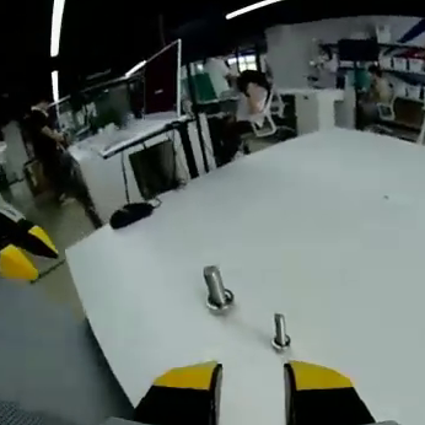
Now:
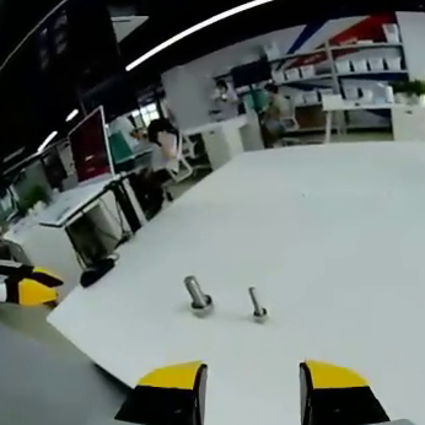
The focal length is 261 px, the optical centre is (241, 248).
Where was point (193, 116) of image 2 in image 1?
[290, 76]
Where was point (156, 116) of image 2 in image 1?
[253, 67]
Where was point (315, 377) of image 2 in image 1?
on the gripper
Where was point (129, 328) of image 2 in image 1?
[134, 297]
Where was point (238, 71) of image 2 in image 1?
[345, 45]
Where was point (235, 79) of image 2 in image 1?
[341, 51]
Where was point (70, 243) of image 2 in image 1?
[130, 170]
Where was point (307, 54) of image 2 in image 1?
[419, 48]
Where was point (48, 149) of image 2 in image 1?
[136, 75]
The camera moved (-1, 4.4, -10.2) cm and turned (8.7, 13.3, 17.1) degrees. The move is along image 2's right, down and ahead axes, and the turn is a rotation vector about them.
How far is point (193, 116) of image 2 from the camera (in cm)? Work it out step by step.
Match in image 1: (290, 76)
Lens distortion: too large to triangulate
Estimated depth: about 538.3 cm
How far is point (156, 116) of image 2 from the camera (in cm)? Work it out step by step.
Match in image 1: (253, 67)
Lens distortion: too large to triangulate
Estimated depth: about 511.8 cm
